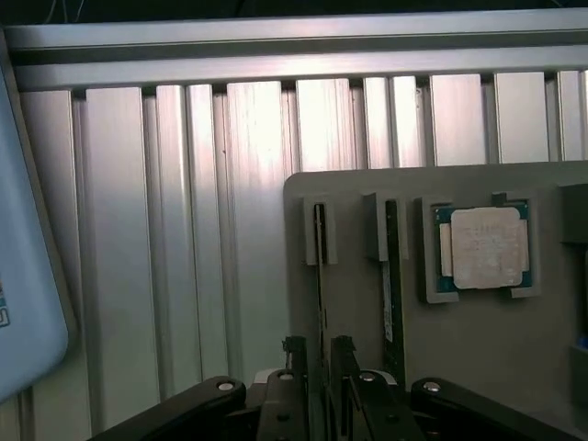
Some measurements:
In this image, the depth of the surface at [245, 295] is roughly 207 mm.
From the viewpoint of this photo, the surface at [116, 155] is 206 mm away.
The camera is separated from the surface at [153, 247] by 208 mm.
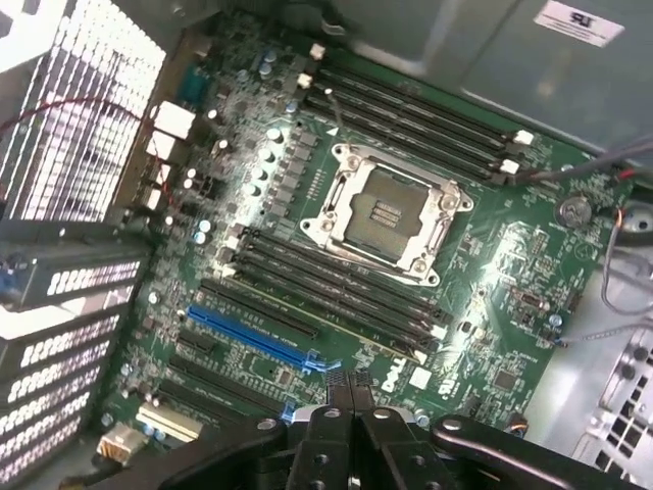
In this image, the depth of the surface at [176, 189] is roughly 288 mm.
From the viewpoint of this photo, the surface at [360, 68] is 274 mm away.
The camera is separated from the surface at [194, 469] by 78 mm.
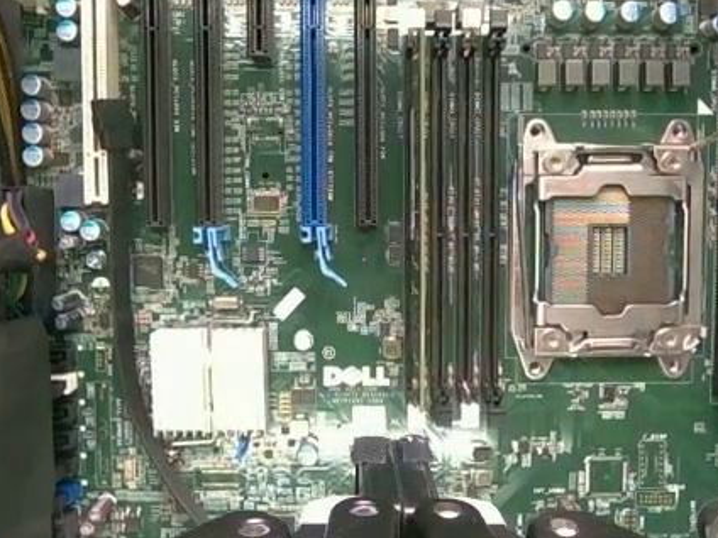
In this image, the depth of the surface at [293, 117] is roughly 262 mm.
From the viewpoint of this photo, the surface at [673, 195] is 259 mm away.
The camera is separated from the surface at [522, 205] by 262 mm.
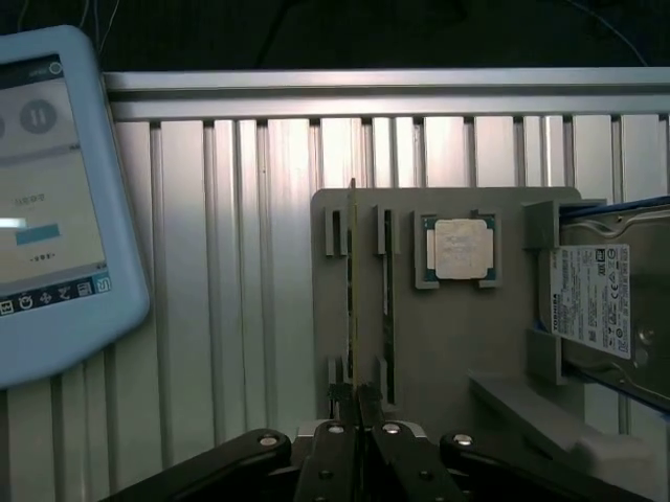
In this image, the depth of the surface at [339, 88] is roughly 313 mm.
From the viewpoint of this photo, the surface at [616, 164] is 326 mm away.
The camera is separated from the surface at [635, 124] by 324 mm.
